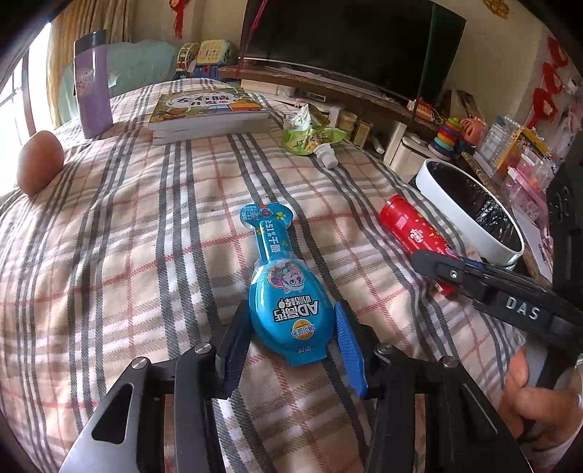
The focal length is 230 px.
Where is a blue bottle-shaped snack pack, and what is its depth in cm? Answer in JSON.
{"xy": [287, 291], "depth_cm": 11.0}
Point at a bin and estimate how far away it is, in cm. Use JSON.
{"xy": [470, 218], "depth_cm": 18.0}
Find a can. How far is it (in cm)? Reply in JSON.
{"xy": [411, 233], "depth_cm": 15.6}
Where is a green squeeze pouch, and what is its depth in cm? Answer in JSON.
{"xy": [310, 134], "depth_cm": 22.8}
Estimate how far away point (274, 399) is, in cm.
9.1
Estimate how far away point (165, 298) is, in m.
0.110
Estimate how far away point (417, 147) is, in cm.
93.1
